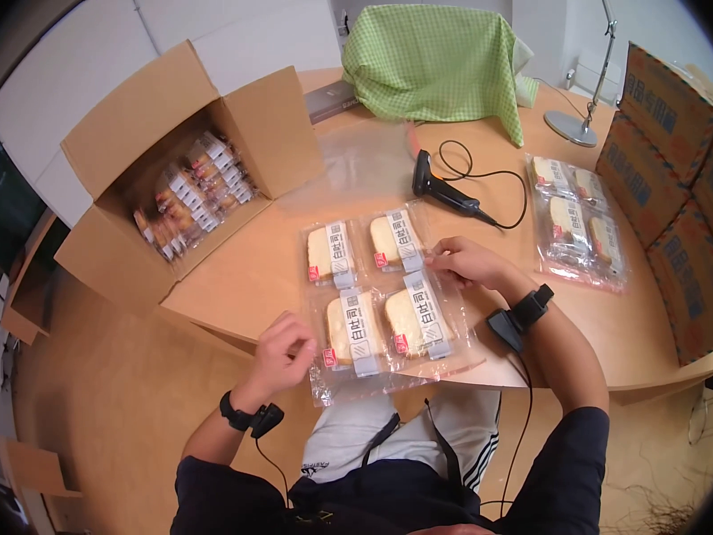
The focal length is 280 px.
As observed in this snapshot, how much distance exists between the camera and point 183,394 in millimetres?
1051

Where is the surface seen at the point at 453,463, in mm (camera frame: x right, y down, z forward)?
(184, 370, 398)

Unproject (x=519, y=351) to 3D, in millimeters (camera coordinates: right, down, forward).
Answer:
(226, 117, 320)

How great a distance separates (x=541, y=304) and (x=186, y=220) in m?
0.654

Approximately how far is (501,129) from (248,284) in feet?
2.460

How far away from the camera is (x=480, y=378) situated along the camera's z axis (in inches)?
13.49

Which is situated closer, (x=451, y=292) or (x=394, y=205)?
(x=451, y=292)

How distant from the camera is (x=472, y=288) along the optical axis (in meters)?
0.385

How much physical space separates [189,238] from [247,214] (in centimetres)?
15.2

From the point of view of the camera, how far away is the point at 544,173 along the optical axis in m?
0.465

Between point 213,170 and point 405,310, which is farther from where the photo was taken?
point 213,170

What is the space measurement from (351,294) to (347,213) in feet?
0.611

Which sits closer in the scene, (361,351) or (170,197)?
(361,351)

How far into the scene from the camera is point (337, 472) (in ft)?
1.437

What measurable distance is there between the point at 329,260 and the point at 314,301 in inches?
2.88

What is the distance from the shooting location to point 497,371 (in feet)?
1.119

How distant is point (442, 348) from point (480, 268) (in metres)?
0.122

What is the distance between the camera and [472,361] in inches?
13.92

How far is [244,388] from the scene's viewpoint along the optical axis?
13.33 inches

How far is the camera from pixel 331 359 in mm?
378

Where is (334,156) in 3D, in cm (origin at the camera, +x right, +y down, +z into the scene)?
(-5.3, -27.0, 63.0)

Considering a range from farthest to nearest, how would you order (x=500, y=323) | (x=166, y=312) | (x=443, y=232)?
(x=166, y=312) → (x=443, y=232) → (x=500, y=323)

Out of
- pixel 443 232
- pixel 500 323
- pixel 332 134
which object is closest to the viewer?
pixel 500 323
